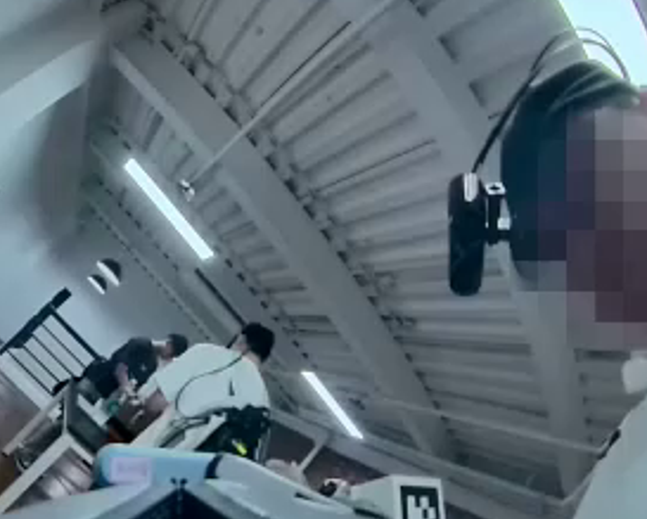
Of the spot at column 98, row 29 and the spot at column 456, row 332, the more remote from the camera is the spot at column 456, row 332.
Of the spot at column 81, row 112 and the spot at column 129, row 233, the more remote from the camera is the spot at column 129, row 233.
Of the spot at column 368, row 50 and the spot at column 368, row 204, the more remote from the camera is the spot at column 368, row 204.
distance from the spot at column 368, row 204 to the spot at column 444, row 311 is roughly 0.90 m
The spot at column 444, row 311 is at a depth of 2.56 m.
